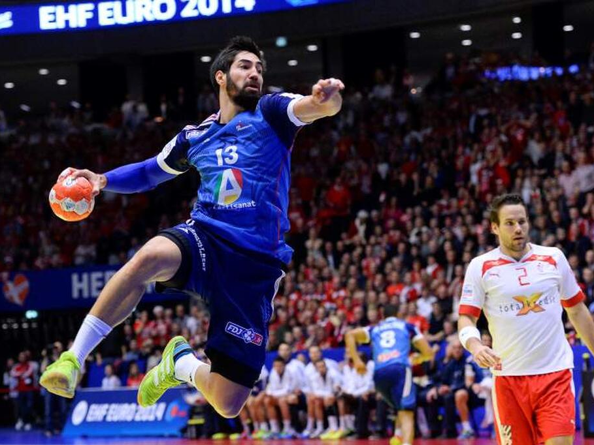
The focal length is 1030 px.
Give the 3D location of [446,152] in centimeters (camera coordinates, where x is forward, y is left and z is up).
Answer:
(2386, -347, 163)

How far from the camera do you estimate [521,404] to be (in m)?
7.54

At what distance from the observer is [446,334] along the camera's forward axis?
1694cm

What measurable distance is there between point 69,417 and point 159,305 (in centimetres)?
501

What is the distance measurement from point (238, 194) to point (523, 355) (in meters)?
2.65

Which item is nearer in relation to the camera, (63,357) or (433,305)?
(63,357)

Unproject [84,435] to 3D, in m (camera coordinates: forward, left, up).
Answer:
(21.68, 4.48, -4.50)

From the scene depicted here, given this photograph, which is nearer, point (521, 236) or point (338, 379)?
point (521, 236)

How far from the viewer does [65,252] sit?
1121 inches

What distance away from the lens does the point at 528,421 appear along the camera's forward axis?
7529 mm

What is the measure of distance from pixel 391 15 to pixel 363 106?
9.13 feet

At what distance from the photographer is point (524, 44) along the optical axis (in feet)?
114

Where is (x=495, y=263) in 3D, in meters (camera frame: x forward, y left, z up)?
(7.81, -1.50, -0.31)

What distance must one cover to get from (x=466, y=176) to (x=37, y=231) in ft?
43.2

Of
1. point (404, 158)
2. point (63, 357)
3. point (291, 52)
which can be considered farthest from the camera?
point (291, 52)

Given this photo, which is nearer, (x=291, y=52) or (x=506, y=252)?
(x=506, y=252)

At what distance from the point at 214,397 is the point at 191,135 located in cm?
173

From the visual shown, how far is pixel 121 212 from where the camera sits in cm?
2930

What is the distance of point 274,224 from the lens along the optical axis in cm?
649

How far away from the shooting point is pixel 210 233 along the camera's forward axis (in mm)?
6310

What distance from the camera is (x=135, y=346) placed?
73.8 ft

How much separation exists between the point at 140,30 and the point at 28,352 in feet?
31.9

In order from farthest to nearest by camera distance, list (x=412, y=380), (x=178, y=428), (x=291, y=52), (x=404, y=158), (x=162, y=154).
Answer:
(x=291, y=52) > (x=404, y=158) > (x=178, y=428) > (x=412, y=380) > (x=162, y=154)
